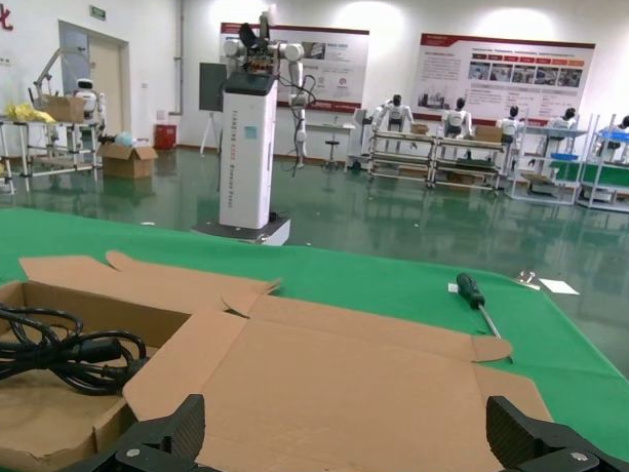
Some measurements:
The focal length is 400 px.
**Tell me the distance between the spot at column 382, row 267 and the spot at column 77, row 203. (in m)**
3.872

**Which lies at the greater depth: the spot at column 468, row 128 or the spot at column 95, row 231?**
spot at column 468, row 128

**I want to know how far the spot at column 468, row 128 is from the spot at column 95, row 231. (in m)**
6.224

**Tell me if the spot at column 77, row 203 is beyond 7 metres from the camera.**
no

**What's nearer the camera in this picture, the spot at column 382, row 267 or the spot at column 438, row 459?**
spot at column 438, row 459

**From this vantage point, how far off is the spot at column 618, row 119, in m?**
5.992

